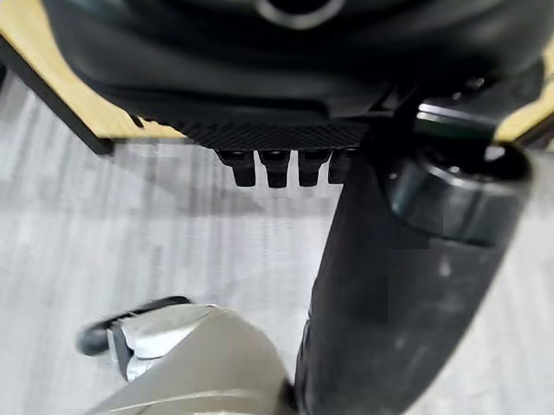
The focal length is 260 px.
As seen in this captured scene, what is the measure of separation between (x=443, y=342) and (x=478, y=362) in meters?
0.73

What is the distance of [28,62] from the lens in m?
0.42

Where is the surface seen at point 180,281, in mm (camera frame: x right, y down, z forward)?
(-244, 144, 593)

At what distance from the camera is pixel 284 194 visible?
0.68 meters

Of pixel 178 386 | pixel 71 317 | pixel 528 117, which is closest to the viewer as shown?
pixel 178 386

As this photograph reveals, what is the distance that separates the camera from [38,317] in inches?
21.56

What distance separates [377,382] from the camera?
7.3 cm

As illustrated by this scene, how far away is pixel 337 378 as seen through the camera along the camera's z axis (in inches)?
3.14

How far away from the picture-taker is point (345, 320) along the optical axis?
6.9 cm

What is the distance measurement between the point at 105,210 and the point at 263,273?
0.41 m

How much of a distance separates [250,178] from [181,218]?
21.34 inches

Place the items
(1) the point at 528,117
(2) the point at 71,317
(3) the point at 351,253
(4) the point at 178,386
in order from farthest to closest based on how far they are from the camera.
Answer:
(1) the point at 528,117, (2) the point at 71,317, (4) the point at 178,386, (3) the point at 351,253

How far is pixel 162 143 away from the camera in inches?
27.29

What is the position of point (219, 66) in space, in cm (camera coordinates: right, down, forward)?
(-1.2, -2.7, 4.7)

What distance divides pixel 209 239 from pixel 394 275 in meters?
0.61

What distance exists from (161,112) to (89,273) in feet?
2.23

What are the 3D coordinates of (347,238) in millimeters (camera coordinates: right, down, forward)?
(14, 5, 63)

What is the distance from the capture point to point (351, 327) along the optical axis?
0.07 meters

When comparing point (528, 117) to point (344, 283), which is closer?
point (344, 283)

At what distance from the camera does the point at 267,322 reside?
0.58 meters

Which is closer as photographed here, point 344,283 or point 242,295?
point 344,283

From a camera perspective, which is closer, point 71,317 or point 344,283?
point 344,283

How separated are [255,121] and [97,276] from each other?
681mm
